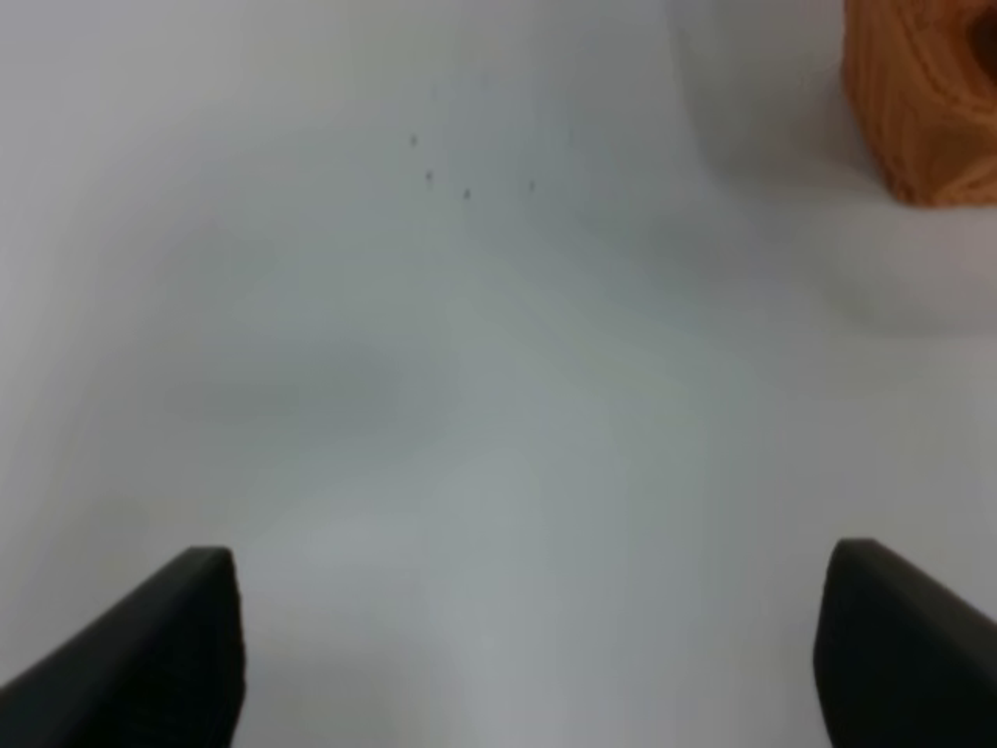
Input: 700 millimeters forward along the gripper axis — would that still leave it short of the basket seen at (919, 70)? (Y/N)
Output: N
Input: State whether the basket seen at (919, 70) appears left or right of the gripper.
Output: right
